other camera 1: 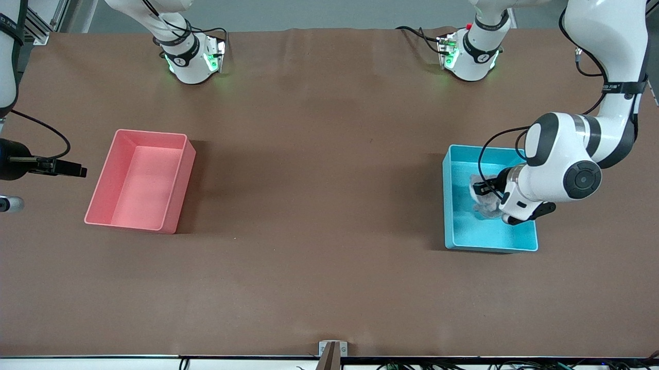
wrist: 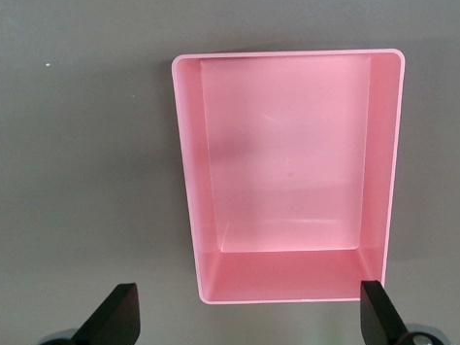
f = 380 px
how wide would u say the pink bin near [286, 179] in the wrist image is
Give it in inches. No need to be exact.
I'd put it at 10 inches.

